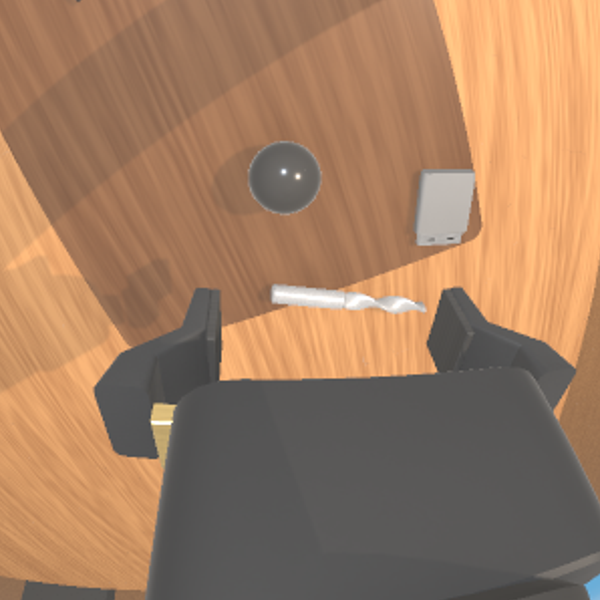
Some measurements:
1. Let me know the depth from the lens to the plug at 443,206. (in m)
0.274 meters.
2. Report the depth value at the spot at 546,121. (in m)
0.256 meters.
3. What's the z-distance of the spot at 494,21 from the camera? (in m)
0.216 meters.
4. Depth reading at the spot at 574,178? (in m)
0.283 meters.
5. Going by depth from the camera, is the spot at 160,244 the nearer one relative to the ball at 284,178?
No.
